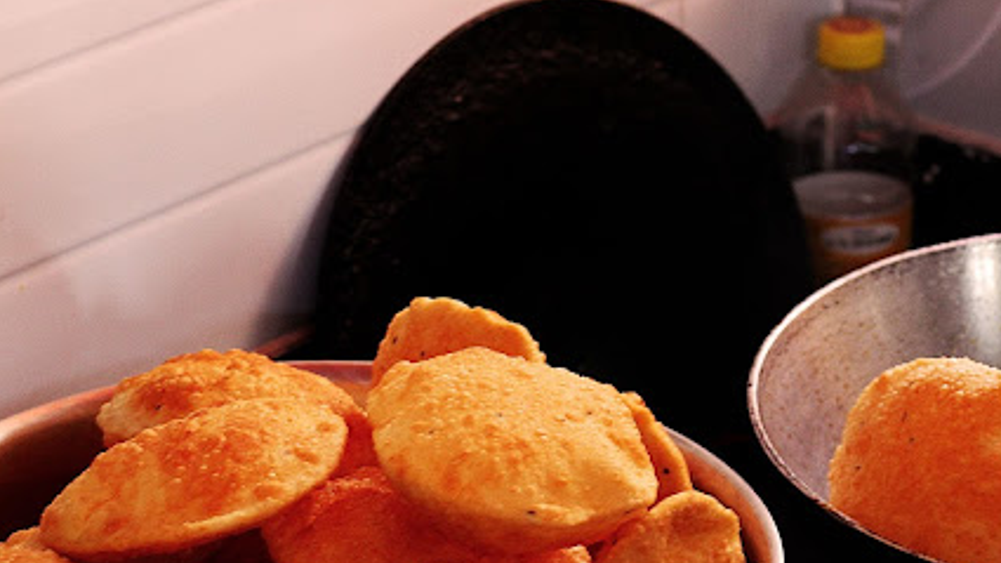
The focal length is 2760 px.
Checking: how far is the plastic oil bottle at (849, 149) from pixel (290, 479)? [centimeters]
53.5 centimeters.
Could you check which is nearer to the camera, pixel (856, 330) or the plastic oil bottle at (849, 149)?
Pixel (856, 330).
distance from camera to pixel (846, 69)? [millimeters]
1268 millimeters.
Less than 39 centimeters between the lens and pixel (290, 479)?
No.
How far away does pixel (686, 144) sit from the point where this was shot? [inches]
47.8 inches.
